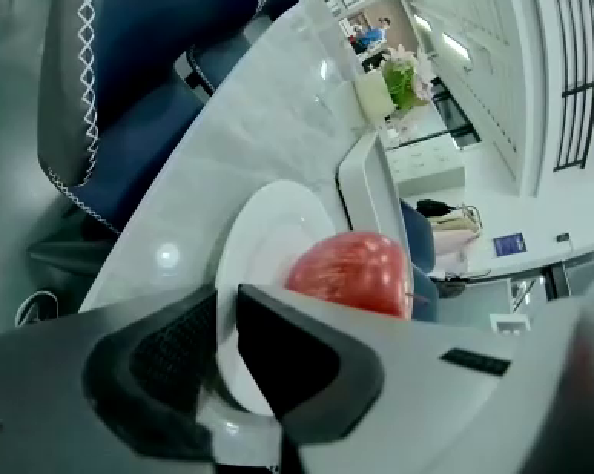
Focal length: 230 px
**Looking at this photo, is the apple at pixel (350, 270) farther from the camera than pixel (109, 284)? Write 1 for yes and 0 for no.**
1

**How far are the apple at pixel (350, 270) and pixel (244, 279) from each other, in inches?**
2.3 inches

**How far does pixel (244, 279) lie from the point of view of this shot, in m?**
0.129 meters

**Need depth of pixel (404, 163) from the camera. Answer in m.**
4.077 meters

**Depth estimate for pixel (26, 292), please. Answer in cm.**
42.7 centimeters

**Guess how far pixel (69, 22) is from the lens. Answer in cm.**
4.4 centimeters

